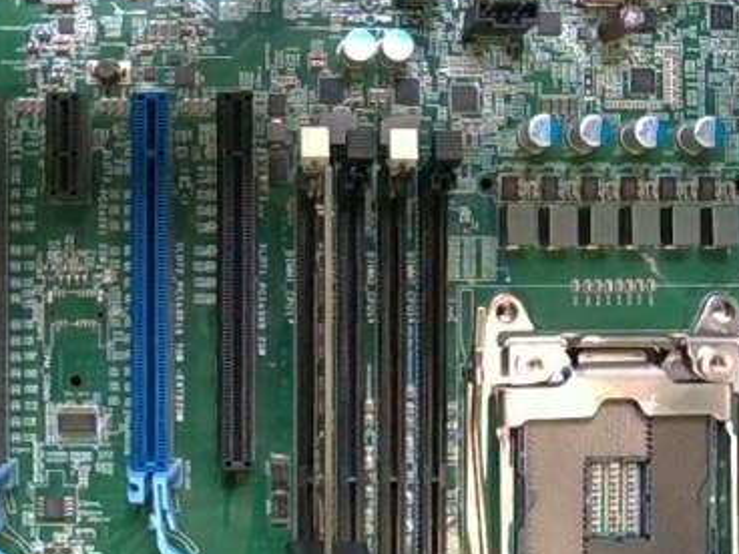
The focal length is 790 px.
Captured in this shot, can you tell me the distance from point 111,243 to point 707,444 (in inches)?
6.28

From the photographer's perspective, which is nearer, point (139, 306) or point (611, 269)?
point (139, 306)

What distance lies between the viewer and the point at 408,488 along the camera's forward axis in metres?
0.201

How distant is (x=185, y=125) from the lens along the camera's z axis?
7.62 inches

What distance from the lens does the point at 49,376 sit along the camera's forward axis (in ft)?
0.619

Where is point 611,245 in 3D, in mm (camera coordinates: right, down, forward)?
(60, -8, 207)

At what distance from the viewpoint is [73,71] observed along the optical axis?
18.9 cm

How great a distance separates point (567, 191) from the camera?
0.209m

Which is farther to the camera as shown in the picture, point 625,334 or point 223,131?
point 625,334

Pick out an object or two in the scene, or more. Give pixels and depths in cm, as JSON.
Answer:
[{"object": "CPU socket", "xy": [613, 480], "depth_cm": 20.9}]

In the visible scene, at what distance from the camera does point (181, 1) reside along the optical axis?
0.193 m

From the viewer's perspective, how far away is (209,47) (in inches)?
7.65

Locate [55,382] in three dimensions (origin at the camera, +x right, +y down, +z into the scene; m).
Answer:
(-0.078, 0.026, 0.189)

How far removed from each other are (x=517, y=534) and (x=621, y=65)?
0.123 meters

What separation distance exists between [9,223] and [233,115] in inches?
2.44

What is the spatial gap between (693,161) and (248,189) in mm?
115

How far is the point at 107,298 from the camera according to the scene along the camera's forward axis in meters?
0.191
